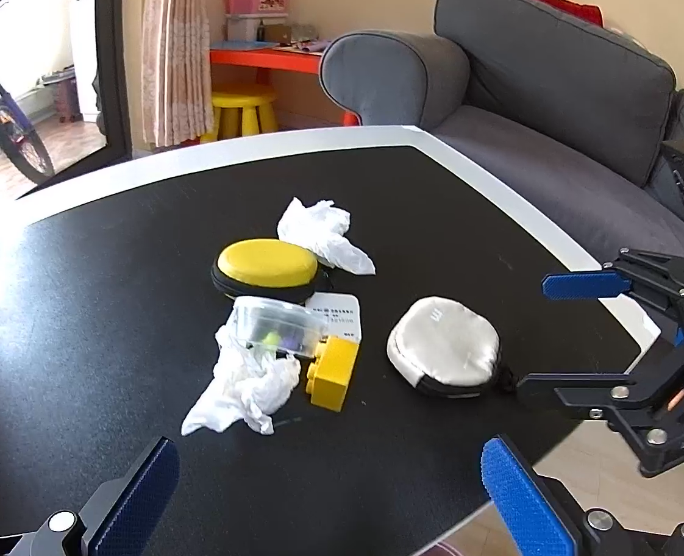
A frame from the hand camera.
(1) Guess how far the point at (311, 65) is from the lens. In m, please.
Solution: That's 1.01 m.
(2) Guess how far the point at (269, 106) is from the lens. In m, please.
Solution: That's 1.41 m.
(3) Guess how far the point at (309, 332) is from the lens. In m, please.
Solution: That's 0.21 m.
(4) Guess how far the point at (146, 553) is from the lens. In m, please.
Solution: That's 0.13 m.
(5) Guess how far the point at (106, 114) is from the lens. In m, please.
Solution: That's 1.16 m.
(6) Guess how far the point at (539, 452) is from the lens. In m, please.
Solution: That's 0.21 m.
